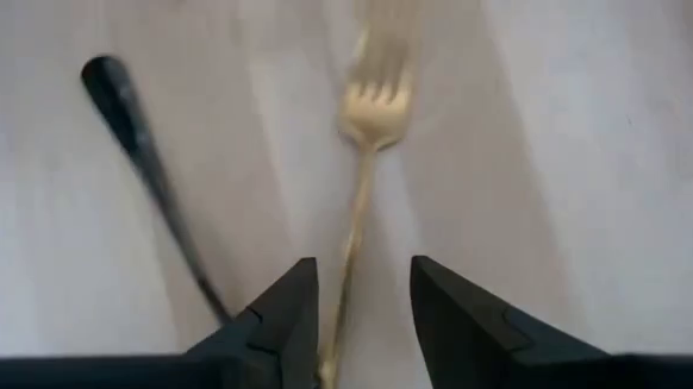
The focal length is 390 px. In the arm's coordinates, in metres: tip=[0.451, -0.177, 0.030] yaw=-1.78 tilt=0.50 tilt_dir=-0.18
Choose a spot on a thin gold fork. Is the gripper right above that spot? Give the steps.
Thin gold fork: at (359, 204)
Spot straight below the gripper: (353, 278)
Offset right in the image ≈ 0.002 m
Offset up in the image ≈ 0.025 m
Image right, in the arm's axes = (cos(yaw), sin(yaw)) = (cos(-1.78), sin(-1.78)) = (-0.208, -0.978)
Image up, in the arm's axes = (-sin(yaw), cos(yaw)) = (0.978, -0.208)
Move = offset right × image right + offset up × image up = 0.002 × (-0.208, -0.978) + 0.025 × (0.978, -0.208) = (0.024, -0.007) m
Target = tip + move = (0.451, -0.177) + (0.024, -0.007) = (0.475, -0.184) m
Length of the move = √(0.024² + (-0.007)²) = 0.025 m
Lined up (within 0.02 m)? 0.025 ≥ 0.02, so no
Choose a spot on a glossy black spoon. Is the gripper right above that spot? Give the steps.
Glossy black spoon: at (149, 179)
Spot straight below the gripper: (353, 278)
Offset right in the image ≈ -0.072 m
Offset up in the image ≈ 0.034 m
Image right, in the arm's axes = (cos(yaw), sin(yaw)) = (cos(-1.78), sin(-1.78)) = (-0.208, -0.978)
Image up, in the arm's axes = (-sin(yaw), cos(yaw)) = (0.978, -0.208)
Move = offset right × image right + offset up × image up = -0.072 × (-0.208, -0.978) + 0.034 × (0.978, -0.208) = (0.048, 0.063) m
Target = tip + move = (0.451, -0.177) + (0.048, 0.063) = (0.499, -0.114) m
Length of the move = √(0.048² + 0.063²) = 0.079 m
Lined up (within 0.02 m)? 0.079 ≥ 0.02, so no
